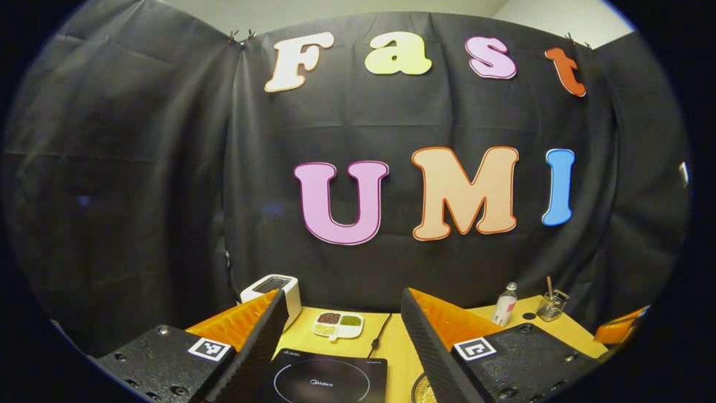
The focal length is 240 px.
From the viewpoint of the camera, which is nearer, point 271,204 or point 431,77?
point 431,77

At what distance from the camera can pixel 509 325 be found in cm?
56.7

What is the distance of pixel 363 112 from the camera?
0.69m

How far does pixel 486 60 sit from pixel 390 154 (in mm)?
560

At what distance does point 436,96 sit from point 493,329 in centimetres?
73.0

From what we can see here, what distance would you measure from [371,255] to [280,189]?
15.57 inches

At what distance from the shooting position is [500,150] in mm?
634

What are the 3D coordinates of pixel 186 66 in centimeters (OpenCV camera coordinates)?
(-62.6, -55.6, 54.0)

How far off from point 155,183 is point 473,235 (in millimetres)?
1026

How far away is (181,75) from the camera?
53.1 centimetres

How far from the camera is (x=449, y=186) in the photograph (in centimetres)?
66.3

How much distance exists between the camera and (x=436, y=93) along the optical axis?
63.7 centimetres

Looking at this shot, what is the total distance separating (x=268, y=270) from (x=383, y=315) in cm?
46.5

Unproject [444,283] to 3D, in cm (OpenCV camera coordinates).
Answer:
(29.8, 31.9, 71.3)

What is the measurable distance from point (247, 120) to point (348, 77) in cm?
42.5

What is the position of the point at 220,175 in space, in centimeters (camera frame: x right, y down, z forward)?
(-53.3, -10.8, 78.4)

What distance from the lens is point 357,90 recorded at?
2.245ft

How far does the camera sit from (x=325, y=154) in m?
0.72

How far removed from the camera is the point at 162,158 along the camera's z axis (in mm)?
534

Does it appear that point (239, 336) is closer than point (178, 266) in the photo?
Yes

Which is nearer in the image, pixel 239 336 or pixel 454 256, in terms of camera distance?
pixel 239 336
